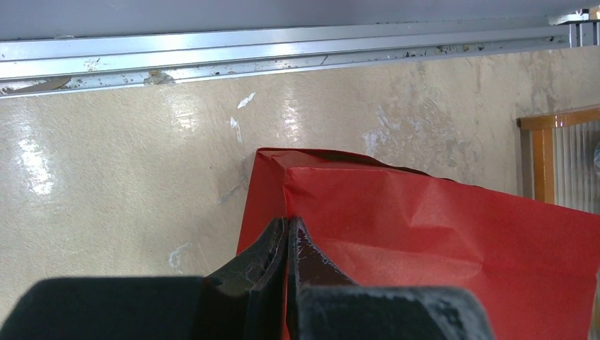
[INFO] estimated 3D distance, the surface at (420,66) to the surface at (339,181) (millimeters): 141
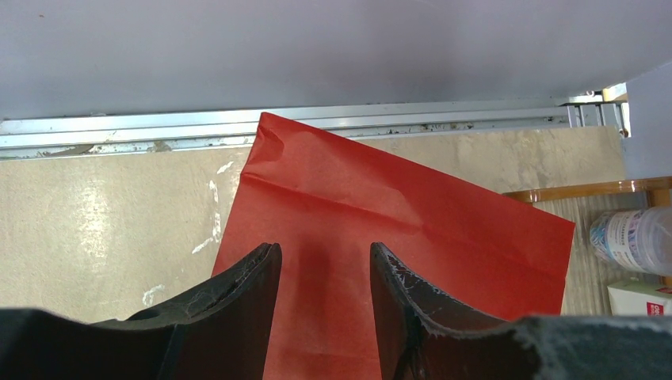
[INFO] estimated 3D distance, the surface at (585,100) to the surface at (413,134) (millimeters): 232
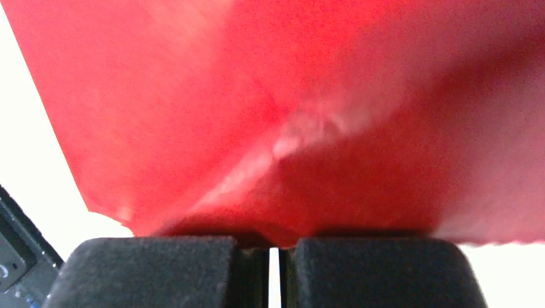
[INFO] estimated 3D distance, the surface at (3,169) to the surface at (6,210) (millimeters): 41
